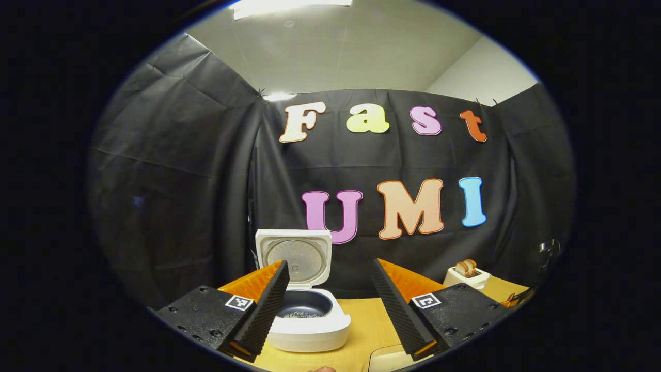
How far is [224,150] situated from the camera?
2.184 ft

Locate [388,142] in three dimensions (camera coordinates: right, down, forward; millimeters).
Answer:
(323, -284, 830)

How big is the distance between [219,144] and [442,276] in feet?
4.426

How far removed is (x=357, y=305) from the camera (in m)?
0.515

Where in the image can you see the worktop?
(364, 330)

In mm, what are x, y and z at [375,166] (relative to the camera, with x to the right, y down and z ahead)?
(235, -126, 818)

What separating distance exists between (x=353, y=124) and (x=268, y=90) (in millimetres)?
804

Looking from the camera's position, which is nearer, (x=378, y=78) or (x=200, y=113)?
(x=200, y=113)

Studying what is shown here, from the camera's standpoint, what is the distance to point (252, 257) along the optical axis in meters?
0.774

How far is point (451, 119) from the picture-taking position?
771mm

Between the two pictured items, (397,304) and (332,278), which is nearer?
(397,304)

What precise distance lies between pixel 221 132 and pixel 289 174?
0.457 m

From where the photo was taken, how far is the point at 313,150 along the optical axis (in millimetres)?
903

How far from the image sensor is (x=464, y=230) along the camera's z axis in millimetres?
636

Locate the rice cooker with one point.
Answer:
(308,324)

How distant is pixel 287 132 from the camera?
0.953 meters

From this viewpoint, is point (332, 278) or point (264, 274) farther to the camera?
point (332, 278)

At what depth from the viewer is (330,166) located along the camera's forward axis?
865mm

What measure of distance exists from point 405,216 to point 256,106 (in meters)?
1.203
